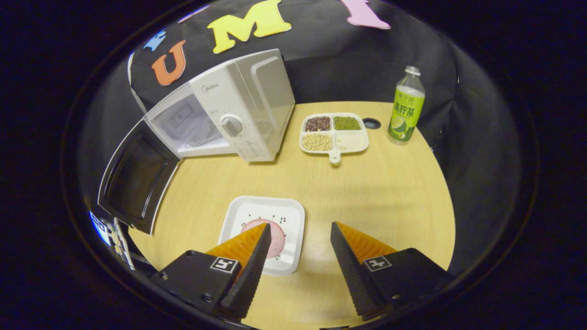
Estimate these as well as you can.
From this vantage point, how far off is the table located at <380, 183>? about 24.4 centimeters
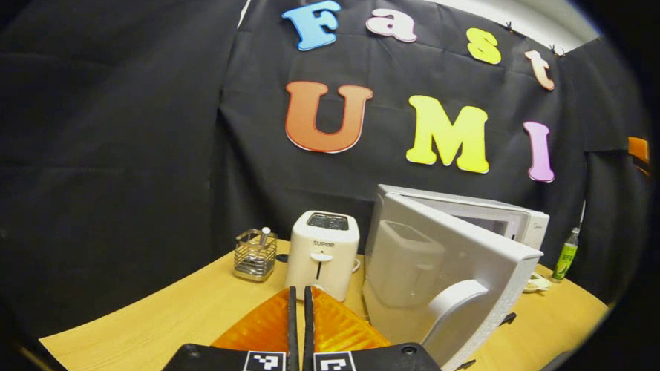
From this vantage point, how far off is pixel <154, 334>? about 19.0 centimeters
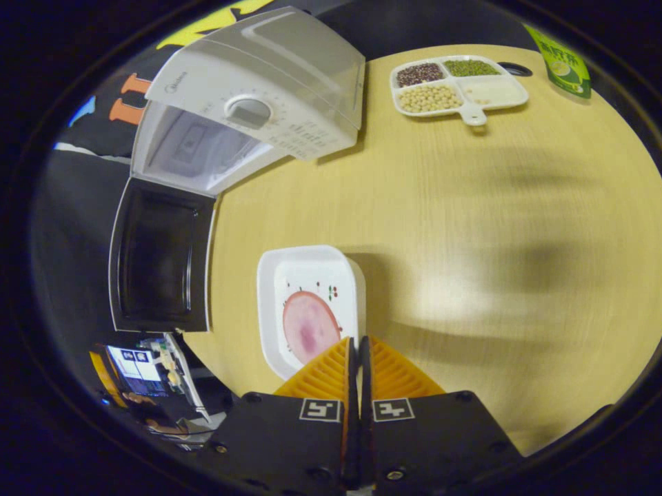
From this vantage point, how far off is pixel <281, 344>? about 22.6 centimeters
